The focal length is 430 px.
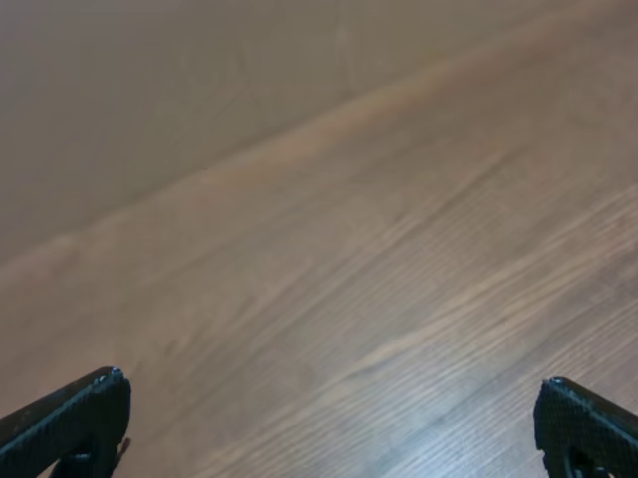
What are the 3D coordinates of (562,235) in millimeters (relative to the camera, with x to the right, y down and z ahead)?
(235, -3, 405)

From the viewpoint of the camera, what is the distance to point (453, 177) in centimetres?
48.8

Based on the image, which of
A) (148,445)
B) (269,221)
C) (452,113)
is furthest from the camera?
(452,113)

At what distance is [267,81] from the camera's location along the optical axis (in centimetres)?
58.7

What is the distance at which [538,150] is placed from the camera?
1.614 ft

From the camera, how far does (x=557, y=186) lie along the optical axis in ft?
1.471

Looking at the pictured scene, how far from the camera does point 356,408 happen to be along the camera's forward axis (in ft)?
1.097

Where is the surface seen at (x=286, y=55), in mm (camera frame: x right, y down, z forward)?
(-43, -245, 577)

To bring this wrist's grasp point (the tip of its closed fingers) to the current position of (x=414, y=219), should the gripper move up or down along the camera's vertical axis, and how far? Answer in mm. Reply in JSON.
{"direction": "up", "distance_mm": 54}

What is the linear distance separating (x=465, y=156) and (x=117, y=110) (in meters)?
0.415

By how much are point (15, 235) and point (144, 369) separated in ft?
0.946

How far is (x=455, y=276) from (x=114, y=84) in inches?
16.87

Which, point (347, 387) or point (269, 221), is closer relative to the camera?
point (347, 387)

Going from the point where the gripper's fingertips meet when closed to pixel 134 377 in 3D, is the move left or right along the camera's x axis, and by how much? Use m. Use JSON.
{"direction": "left", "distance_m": 0.167}

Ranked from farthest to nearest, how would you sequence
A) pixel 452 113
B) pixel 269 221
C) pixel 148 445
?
1. pixel 452 113
2. pixel 269 221
3. pixel 148 445

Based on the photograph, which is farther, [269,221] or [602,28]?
[602,28]

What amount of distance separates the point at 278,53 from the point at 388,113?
169 mm

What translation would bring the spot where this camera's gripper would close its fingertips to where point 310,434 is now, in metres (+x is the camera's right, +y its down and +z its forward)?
(-0.009, 0.115, 0.232)

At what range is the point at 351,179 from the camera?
51.8cm

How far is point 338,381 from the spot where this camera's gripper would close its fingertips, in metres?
0.270

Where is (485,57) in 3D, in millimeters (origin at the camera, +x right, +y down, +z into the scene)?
(257, -280, 653)

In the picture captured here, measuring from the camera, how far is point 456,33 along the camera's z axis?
27.35 inches

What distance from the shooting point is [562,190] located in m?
0.444

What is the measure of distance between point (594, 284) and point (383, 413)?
216 millimetres

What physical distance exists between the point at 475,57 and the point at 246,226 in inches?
17.74

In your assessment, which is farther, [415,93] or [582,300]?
[415,93]

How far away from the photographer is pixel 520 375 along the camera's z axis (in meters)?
0.326
